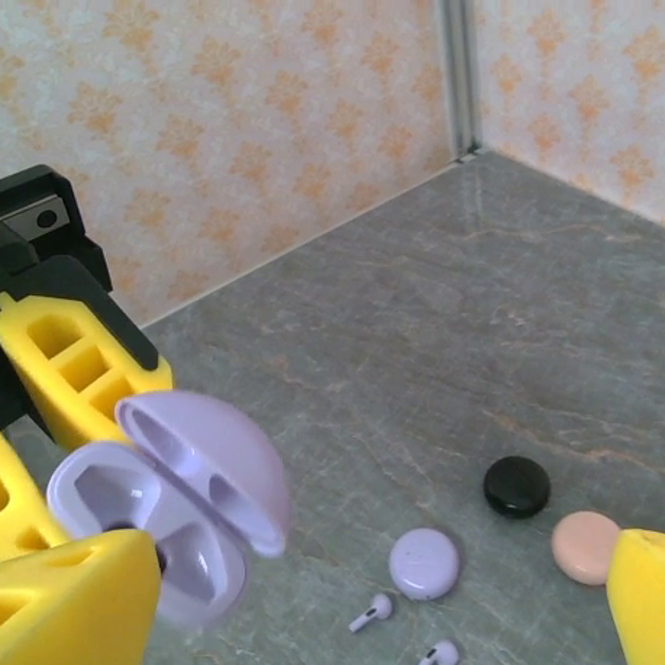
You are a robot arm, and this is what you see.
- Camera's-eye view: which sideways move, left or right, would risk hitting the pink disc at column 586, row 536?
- right
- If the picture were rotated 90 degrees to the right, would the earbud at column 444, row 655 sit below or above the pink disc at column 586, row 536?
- above
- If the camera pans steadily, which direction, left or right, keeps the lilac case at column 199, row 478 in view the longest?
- left
